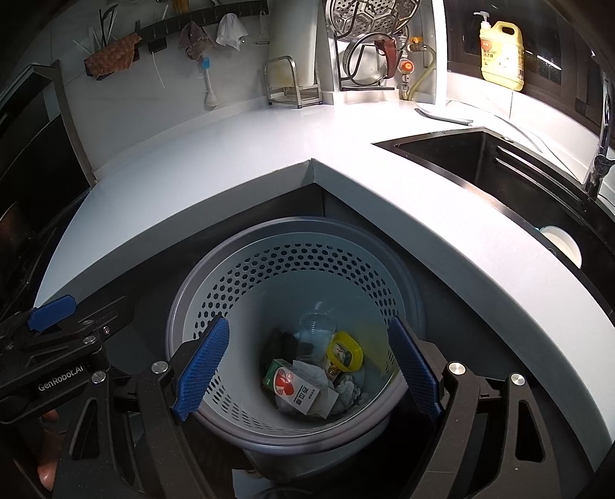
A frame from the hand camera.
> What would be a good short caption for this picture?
Gripper above a kitchen waste bin
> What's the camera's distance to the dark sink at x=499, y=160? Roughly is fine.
Around 39 cm
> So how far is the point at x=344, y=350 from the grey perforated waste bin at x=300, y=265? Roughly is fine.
Around 17 cm
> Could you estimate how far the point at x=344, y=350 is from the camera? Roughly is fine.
Around 38 cm
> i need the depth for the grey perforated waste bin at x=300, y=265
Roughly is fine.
Around 35 cm
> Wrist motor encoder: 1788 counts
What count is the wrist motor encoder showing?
The wrist motor encoder reads 1788 counts.
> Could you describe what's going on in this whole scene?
A gripper with blue pads is positioned over a grey perforated bin that holds some discarded packaging and other rubbish. Around it is a kitchen with a white countertop, a dark sink on the right, and utensils hanging from a rail on the wall.
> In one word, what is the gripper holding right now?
Nothing
